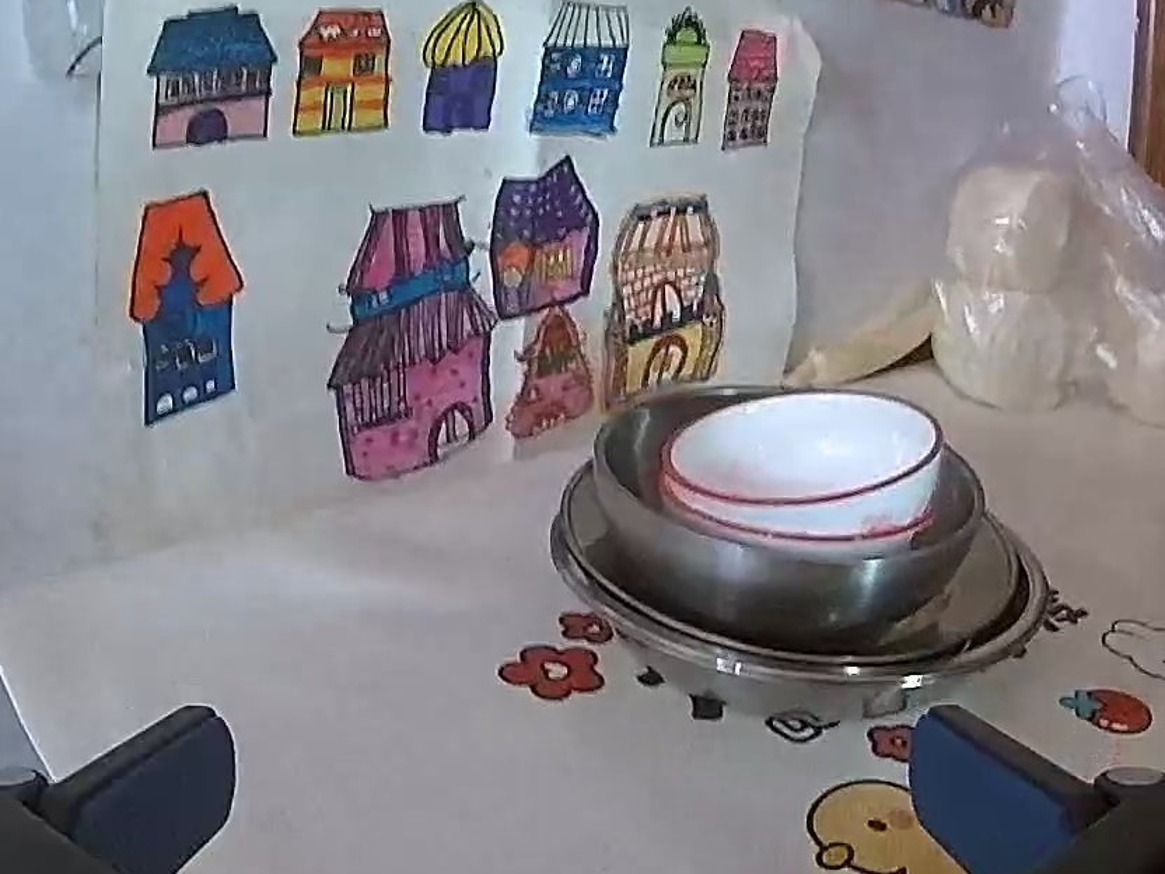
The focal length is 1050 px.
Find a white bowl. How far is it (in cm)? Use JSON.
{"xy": [797, 462], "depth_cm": 32.2}
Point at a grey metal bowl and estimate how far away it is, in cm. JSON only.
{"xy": [735, 588], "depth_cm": 29.1}
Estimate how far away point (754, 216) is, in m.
0.542
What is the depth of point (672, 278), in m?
0.515
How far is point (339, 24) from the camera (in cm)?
36.0
